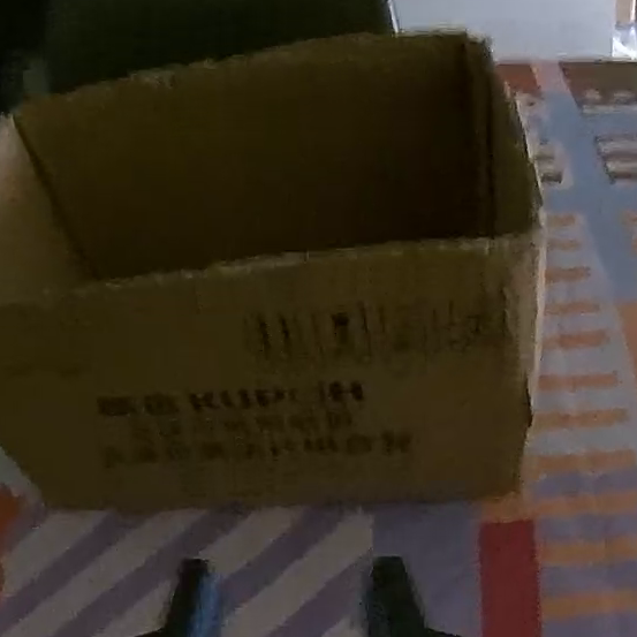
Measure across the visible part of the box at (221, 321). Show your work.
Actual size: about 20.6 cm
Edges: (212, 60), (228, 505)
Size in pixels = sqrt((228 - 212)^2 + (505 - 60)^2) = 445 px
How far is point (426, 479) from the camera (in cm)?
29.7
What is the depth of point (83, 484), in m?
0.326
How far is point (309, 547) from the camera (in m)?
0.314
